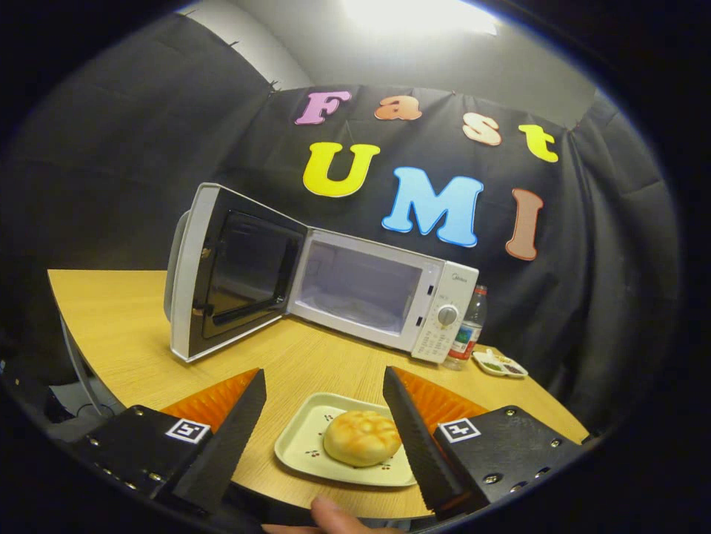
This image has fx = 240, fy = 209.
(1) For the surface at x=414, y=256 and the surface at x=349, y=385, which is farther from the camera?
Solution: the surface at x=414, y=256
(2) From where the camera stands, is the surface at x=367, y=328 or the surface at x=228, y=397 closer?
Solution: the surface at x=228, y=397
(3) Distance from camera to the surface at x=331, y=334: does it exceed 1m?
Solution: no
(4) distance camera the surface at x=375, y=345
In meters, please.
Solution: 0.511m
